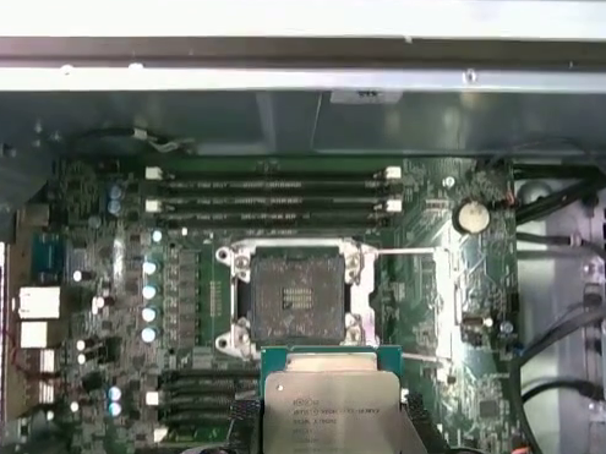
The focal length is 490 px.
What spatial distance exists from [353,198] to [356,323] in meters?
0.079

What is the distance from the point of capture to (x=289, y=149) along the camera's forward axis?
0.300 metres

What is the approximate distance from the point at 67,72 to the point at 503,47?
149mm

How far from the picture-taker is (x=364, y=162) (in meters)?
0.313

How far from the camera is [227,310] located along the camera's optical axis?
1.004 ft

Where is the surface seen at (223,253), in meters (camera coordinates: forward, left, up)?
(0.308, 0.050, -0.017)

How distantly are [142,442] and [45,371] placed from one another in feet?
0.239

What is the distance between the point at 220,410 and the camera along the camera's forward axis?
29.9 cm

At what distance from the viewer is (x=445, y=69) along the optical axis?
0.167 metres

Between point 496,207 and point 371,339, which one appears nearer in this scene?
point 371,339

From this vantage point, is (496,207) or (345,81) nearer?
(345,81)

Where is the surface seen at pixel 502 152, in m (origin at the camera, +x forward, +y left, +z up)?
(0.306, -0.126, 0.047)

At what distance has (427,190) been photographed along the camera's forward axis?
31.6cm

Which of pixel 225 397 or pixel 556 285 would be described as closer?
pixel 225 397

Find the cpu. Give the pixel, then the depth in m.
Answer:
[332,435], 0.151 m

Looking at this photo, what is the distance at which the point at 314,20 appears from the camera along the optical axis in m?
0.345

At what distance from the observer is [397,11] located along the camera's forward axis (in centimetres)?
34.8

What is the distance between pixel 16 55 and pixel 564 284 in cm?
33.7
